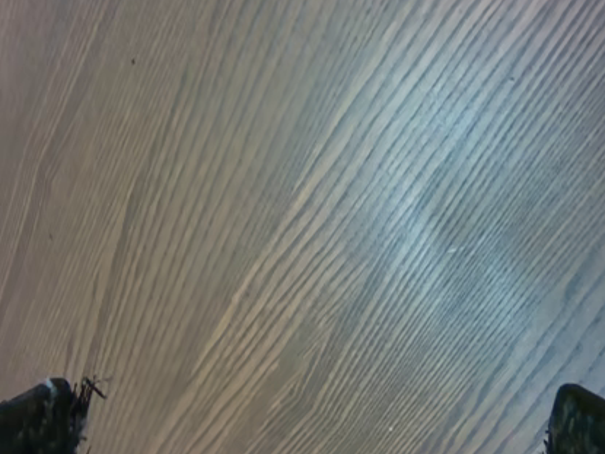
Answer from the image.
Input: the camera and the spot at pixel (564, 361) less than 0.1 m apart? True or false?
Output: false
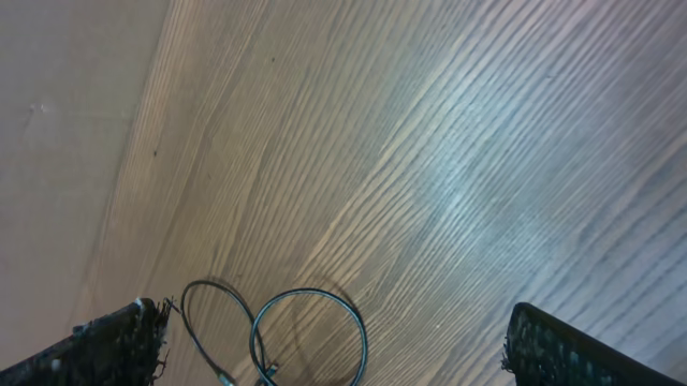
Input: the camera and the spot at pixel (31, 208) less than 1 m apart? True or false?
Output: true
